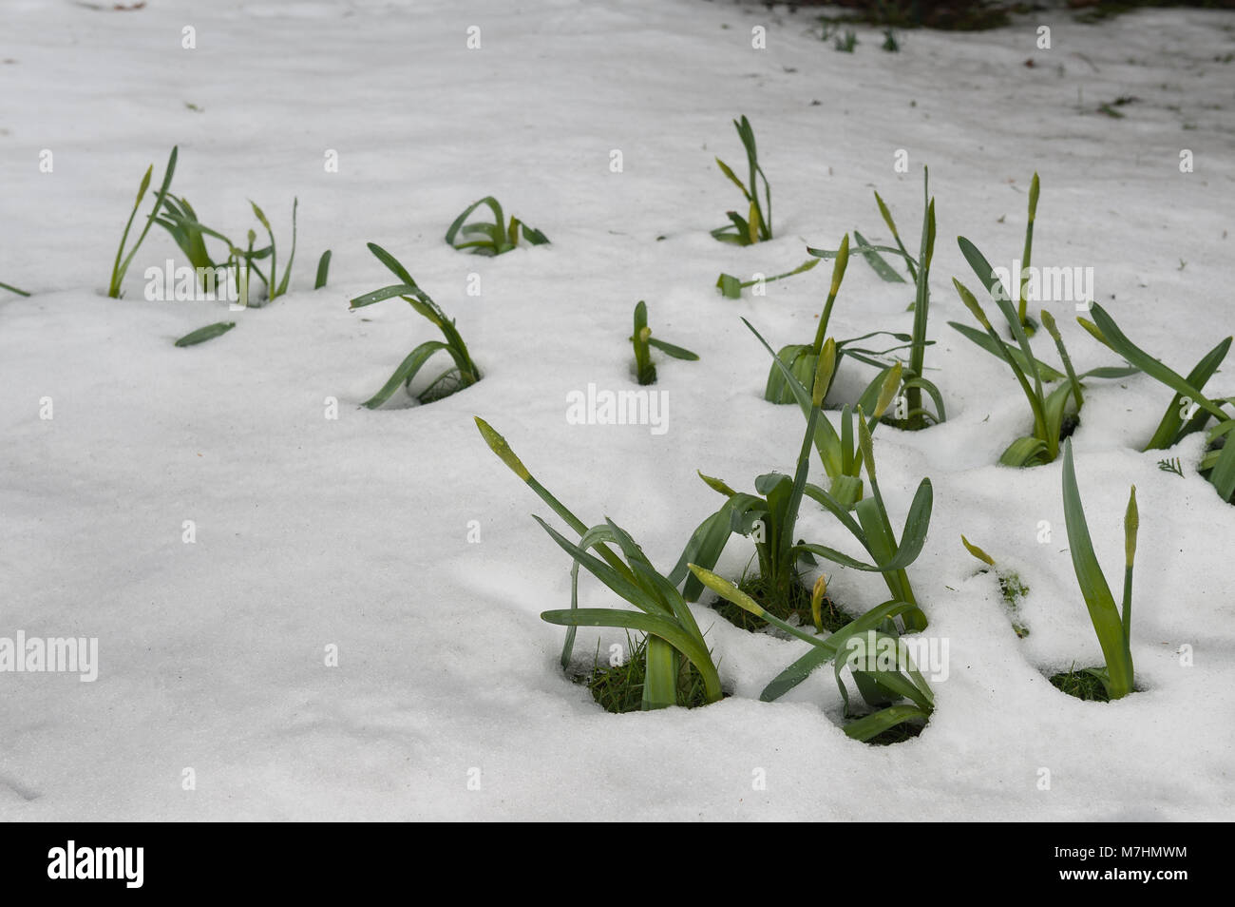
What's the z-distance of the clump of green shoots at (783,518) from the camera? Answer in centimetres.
81.4 cm
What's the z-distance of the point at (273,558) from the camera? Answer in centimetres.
84.9 cm
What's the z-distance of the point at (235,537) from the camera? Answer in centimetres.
86.6 cm
